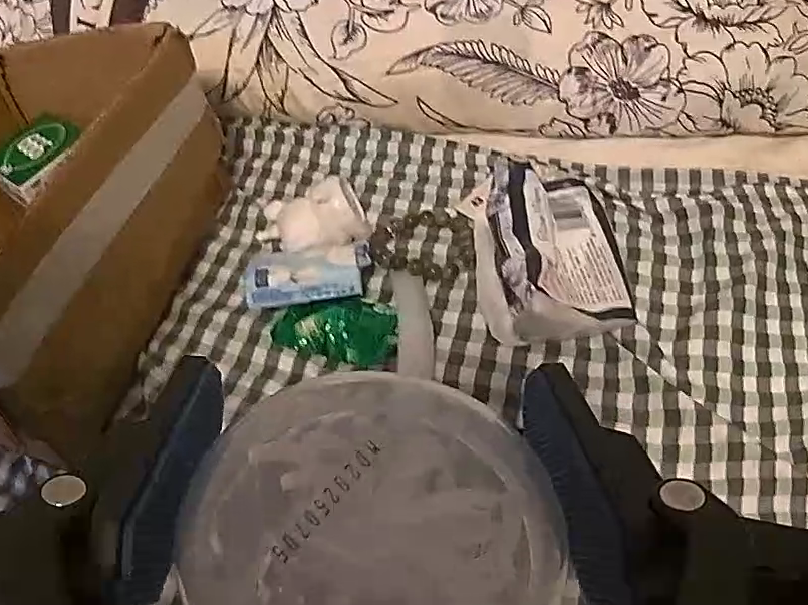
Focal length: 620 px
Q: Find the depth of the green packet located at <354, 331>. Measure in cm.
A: 35.2
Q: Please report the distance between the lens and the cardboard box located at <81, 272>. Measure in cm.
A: 30.6
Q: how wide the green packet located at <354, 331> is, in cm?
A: 3.6
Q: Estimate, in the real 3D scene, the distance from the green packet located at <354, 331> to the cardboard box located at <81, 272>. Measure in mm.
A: 157
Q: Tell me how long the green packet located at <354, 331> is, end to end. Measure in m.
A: 0.071
